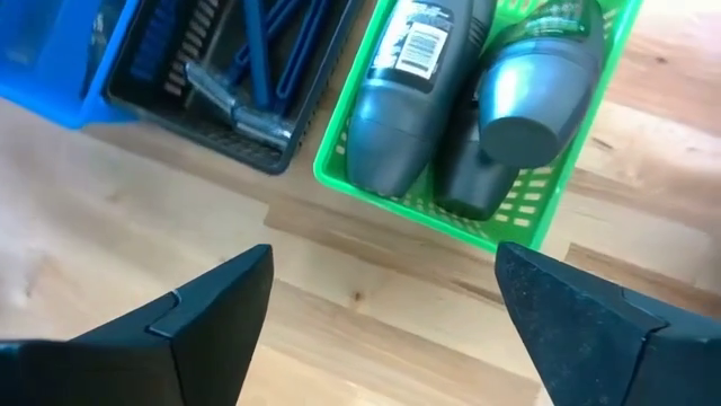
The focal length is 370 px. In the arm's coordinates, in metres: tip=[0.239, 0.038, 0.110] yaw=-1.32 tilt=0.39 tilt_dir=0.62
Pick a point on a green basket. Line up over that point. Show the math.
Green basket: at (519, 223)
Going straight down, the gripper lands at: (405, 233)
Error right in the image ≈ 0.060 m
Error up in the image ≈ 0.008 m
Image right, in the arm's axes = (cos(yaw), sin(yaw)) = (cos(-1.32), sin(-1.32)) = (0.248, -0.969)
Image up, in the arm's axes = (-sin(yaw), cos(yaw)) = (0.969, 0.248)
Move = error right · image right + error up · image up = 0.060 · (0.248, -0.969) + 0.008 · (0.969, 0.248) = (0.023, -0.056) m
Goal = tip + move = (0.239, 0.038) + (0.023, -0.056) = (0.262, -0.018) m
Distance to move = √(0.023² + (-0.056)²) = 0.061 m
Lined up already (within 0.02 m)? 0.061 ≥ 0.02, so no
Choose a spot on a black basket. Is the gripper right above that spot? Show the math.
Black basket: at (184, 29)
Going straight down, the gripper lands at: (405, 233)
Error right in the image ≈ -0.137 m
Error up in the image ≈ 0.127 m
Image right, in the arm's axes = (cos(yaw), sin(yaw)) = (cos(-1.32), sin(-1.32)) = (0.248, -0.969)
Image up, in the arm's axes = (-sin(yaw), cos(yaw)) = (0.969, 0.248)
Move = error right · image right + error up · image up = -0.137 · (0.248, -0.969) + 0.127 · (0.969, 0.248) = (0.089, 0.164) m
Goal = tip + move = (0.239, 0.038) + (0.089, 0.164) = (0.328, 0.202) m
Distance to move = √(0.089² + 0.164²) = 0.187 m
Lined up (within 0.02 m)? 0.187 ≥ 0.02, so no
